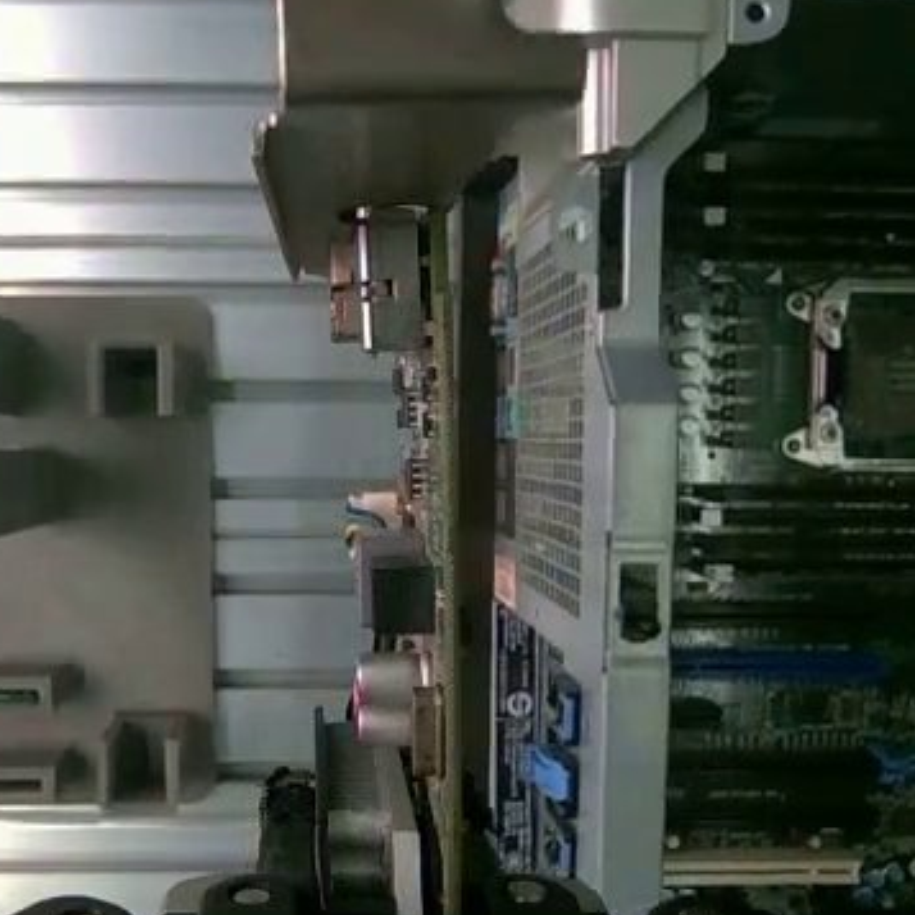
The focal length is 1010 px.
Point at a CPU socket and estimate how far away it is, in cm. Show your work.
Position in the image: (913, 383)
Endpoints: (903, 469), (908, 279)
Apparent span = sqrt((908 - 903)^2 + (469 - 279)^2) = 190 px
True span: about 7.5 cm
Depth = focal length * true span / apparent span = 1010 * 7.5 / 190 = 39.9 cm
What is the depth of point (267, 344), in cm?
41.4
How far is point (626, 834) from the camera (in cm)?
25.5
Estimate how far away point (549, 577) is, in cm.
31.2
